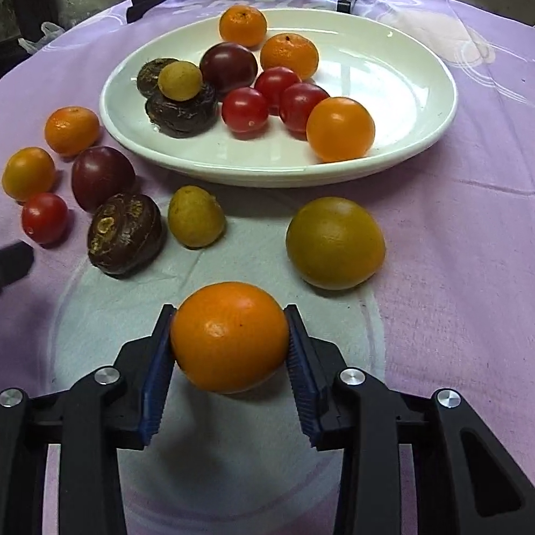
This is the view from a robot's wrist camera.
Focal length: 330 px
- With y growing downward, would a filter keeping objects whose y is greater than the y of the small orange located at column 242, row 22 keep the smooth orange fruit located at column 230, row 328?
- Yes.
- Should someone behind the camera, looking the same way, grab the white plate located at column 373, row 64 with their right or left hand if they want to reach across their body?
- Left.
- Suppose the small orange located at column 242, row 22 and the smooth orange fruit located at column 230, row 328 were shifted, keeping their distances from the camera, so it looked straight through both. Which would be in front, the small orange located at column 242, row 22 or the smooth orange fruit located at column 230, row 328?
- The smooth orange fruit.
